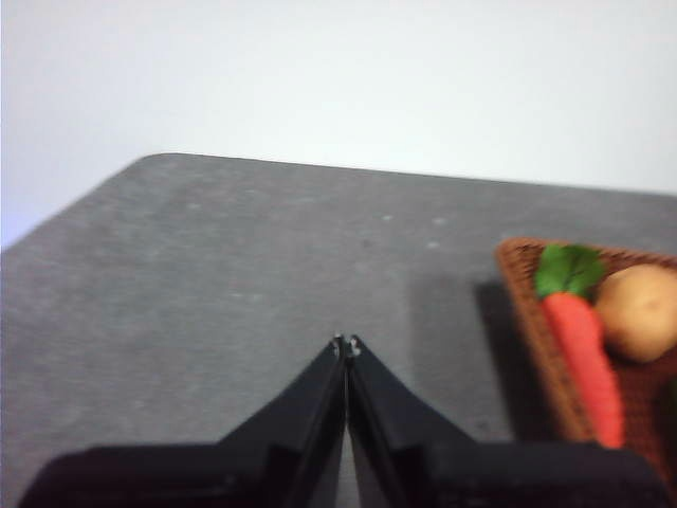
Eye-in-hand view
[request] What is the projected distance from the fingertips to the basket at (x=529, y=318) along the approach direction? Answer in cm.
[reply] 15.6 cm forward.
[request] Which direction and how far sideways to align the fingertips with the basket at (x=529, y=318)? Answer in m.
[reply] From here, 0.115 m right.
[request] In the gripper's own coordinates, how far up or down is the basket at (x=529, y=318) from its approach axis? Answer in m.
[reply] Move the gripper 0.072 m down.
